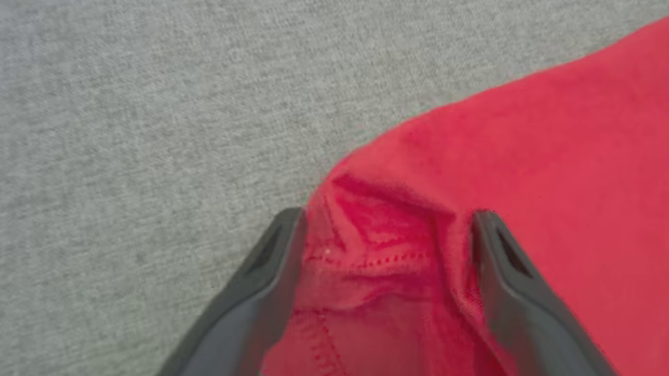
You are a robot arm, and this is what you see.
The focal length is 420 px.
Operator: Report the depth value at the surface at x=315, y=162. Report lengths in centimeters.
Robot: 11.3 cm
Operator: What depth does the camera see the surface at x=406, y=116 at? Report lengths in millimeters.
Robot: 118 mm
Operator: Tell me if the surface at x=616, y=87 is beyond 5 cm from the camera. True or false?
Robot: true
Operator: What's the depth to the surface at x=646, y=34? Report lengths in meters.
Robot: 0.130 m
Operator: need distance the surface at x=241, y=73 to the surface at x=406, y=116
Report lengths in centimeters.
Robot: 4.8 cm
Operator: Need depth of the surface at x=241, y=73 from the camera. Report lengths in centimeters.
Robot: 12.0 cm
